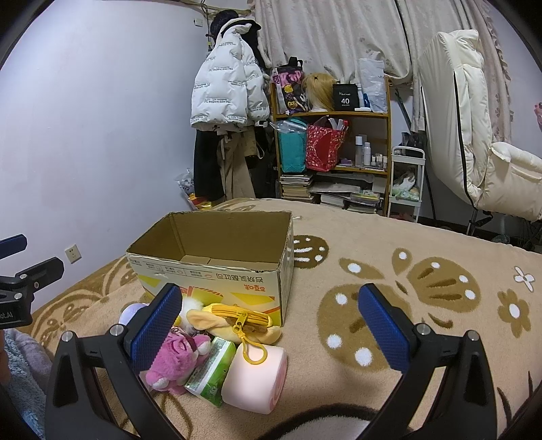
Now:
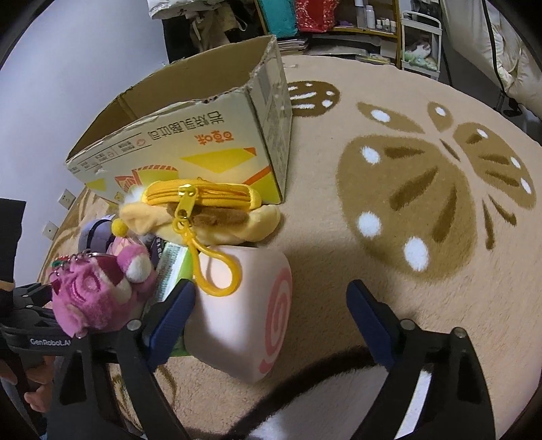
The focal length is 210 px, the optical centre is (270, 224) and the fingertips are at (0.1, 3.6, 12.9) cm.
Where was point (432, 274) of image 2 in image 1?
[374, 367]
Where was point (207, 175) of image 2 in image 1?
[242, 304]
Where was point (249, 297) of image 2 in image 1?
[270, 365]
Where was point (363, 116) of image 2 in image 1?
[342, 270]
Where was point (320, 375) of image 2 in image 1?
[300, 421]
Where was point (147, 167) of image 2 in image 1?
[203, 289]
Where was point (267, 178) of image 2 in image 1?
[276, 312]
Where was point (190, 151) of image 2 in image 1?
[237, 290]
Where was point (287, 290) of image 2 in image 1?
[285, 370]
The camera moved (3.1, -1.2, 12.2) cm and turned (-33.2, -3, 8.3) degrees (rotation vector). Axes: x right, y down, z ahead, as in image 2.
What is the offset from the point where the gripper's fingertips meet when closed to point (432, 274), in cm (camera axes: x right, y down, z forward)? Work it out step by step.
Same point in image 1: (374, 367)
Lens distortion: too large to triangulate
Depth ≈ 12.2 cm
Right of the camera ≈ 12.5 cm
Down from the camera ≈ 3.9 cm
Offset = (right, down, depth) − fingertips = (12.5, 3.9, 12.2) − (0.1, 3.6, 12.9) = (12.4, 0.3, -0.7) cm
Between the fingers? no
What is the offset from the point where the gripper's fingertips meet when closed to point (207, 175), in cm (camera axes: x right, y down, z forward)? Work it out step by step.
Same point in image 1: (242, 304)
Lens distortion: small
Without the rotation = (242, 304) rotated by (33.2, 3, -8.3) degrees = (257, 181)
Disparity in x = 257 − 207 = 50 px
Pixels from centre = 257 − 270 = -13 px
Depth = (focal length × move right − pixels from centre × move ahead) / disparity = (210 × 3.1 − (-13) × 12.2) / 50 = (651 − (-158.6)) / 50 = 809.6 / 50 = 16.2 cm
Right of the camera ≈ -5.2 cm
Down from the camera ≈ -4.0 cm
Offset = (right, down, depth) − fingertips = (-5.2, -4.0, 16.2) − (0.1, 3.6, 12.9) = (-5.3, -7.6, 3.3) cm
Between the fingers? no
